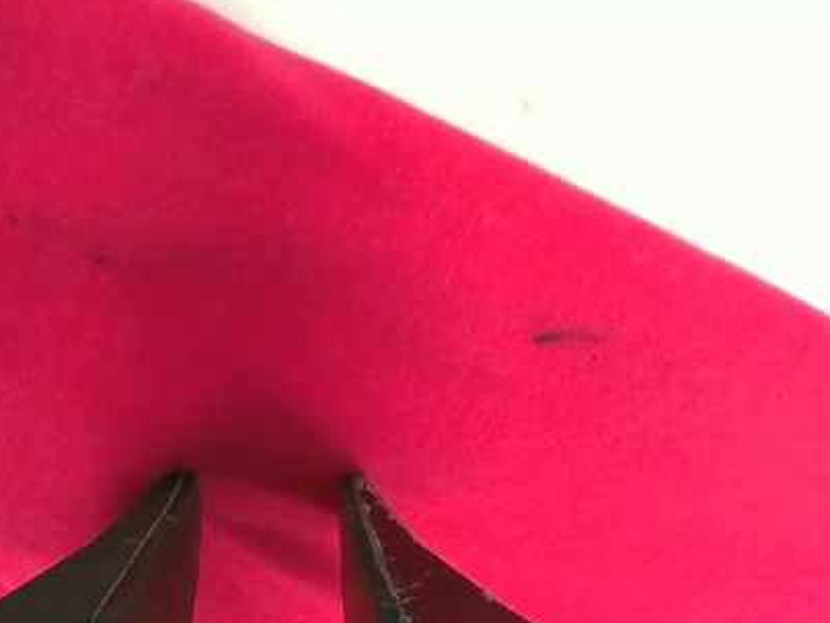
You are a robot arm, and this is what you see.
which way to nudge the arm for the crimson cloth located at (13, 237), left or right
Reply in plain English.
Answer: From the hand's current position, the crimson cloth is to the left.
Depth estimate for the crimson cloth, please. Reply in plain English.
Answer: The depth of the crimson cloth is 126 mm.
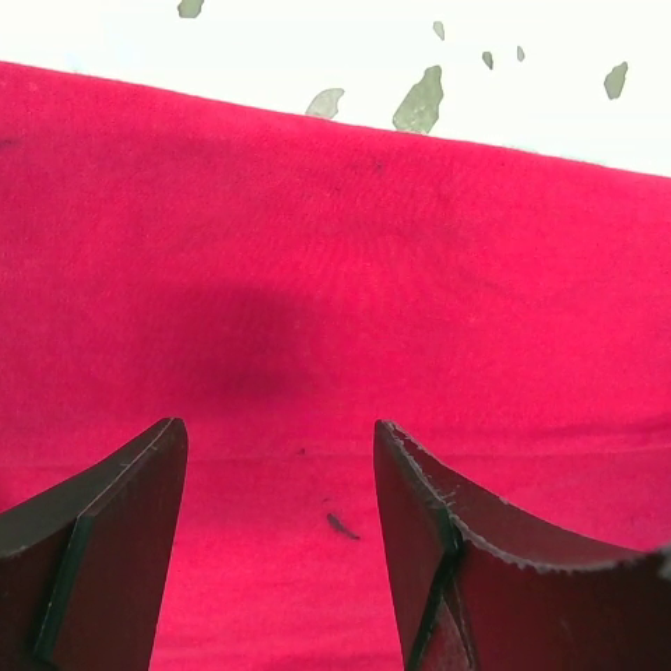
which way to nudge the arm for the crimson cloth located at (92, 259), left or right
Reply in plain English.
Answer: From the hand's current position, the crimson cloth is to the left.
Depth estimate for the crimson cloth, please. Reply in plain English.
Answer: The depth of the crimson cloth is 168 mm.
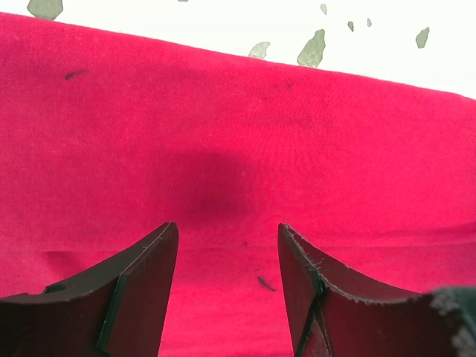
which way to nudge the arm for the crimson cloth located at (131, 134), left or right
Reply in plain English.
Answer: From the hand's current position, the crimson cloth is to the left.
Depth estimate for the crimson cloth, please. Reply in plain English.
Answer: The depth of the crimson cloth is 161 mm.
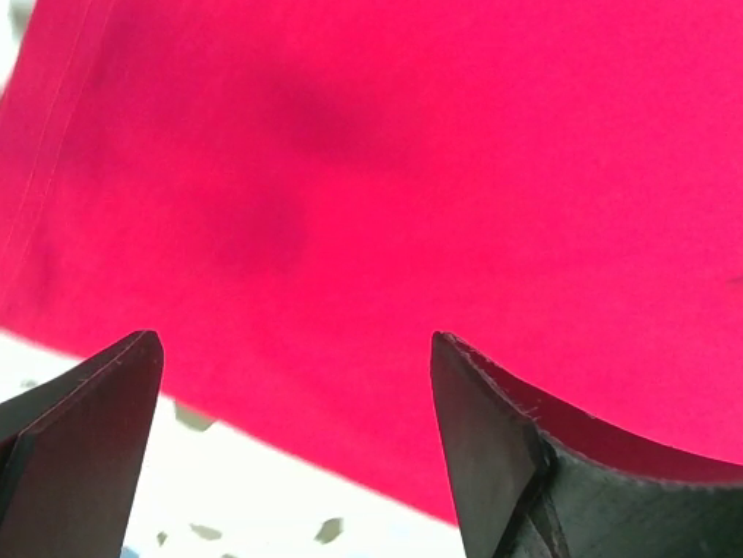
Depth estimate for the crimson cloth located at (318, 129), please. Reply in plain English.
Answer: The depth of the crimson cloth is 201 mm.
